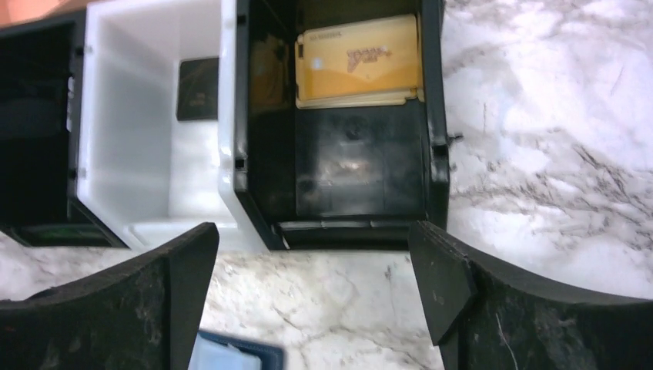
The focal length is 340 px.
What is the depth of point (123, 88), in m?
0.255
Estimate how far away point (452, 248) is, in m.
0.108
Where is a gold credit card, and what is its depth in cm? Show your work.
Position in the image: (356, 57)
Edges: (355, 23), (359, 94)
Size in the image = √((359 - 355)² + (94 - 23)²) = 71 px
Physical size ≈ 5.4 cm
Distance = focal length × physical size / size in the image = 340 × 5.4 / 71 = 25.9 cm
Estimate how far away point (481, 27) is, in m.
0.242
